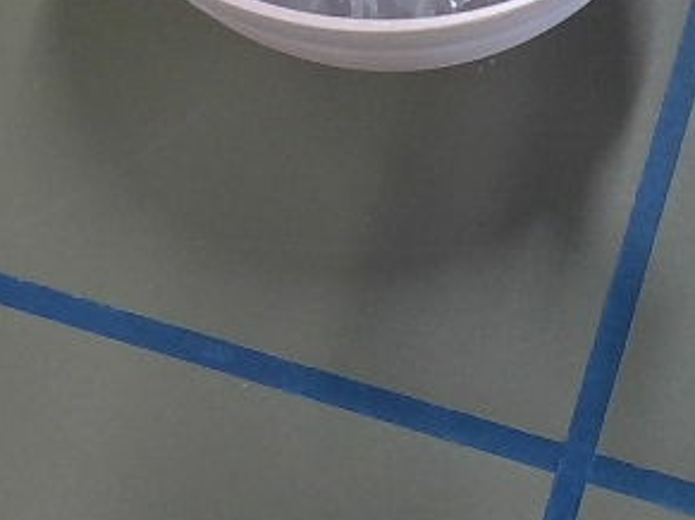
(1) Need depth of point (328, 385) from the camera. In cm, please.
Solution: 35.4cm.
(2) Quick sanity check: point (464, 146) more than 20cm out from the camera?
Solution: Yep.
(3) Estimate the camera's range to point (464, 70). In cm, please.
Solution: 37.5cm.
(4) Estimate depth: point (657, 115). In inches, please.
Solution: 14.4in.
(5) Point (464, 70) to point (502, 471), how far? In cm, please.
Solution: 13.5cm.
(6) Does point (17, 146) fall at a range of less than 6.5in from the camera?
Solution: Nope.
